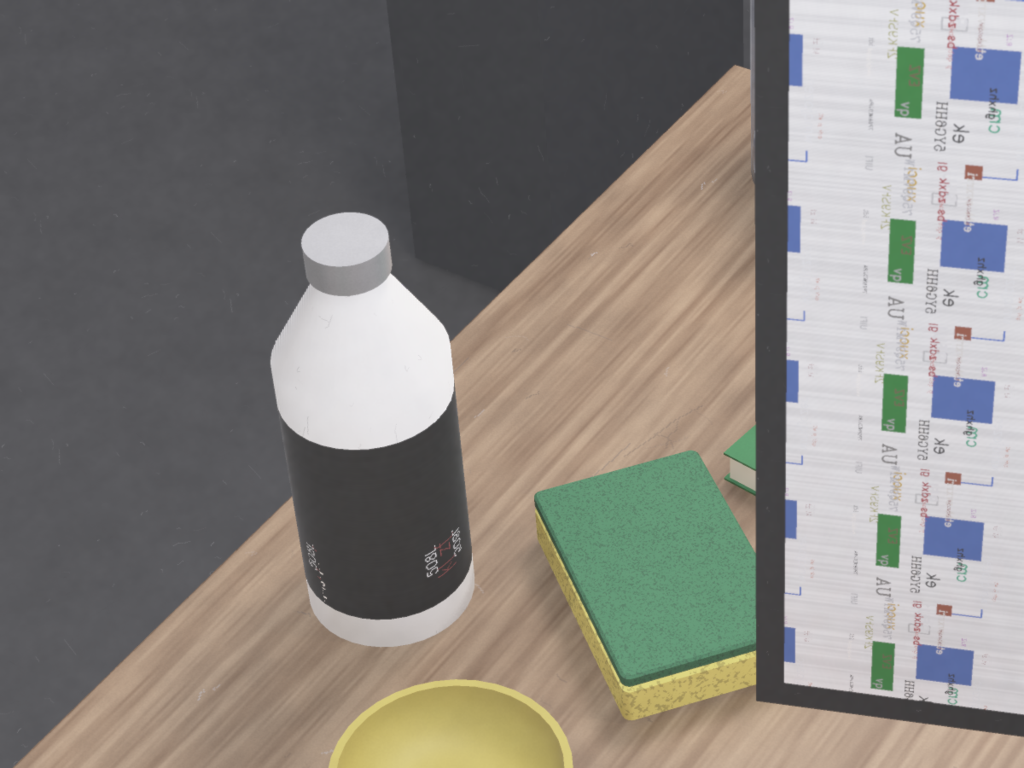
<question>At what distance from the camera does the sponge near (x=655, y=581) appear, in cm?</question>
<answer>That's 95.5 centimeters.</answer>
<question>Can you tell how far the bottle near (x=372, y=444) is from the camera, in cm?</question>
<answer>Estimated at 90.5 centimeters.</answer>
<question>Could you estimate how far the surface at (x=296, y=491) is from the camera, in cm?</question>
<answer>I'd say 94.2 centimeters.</answer>
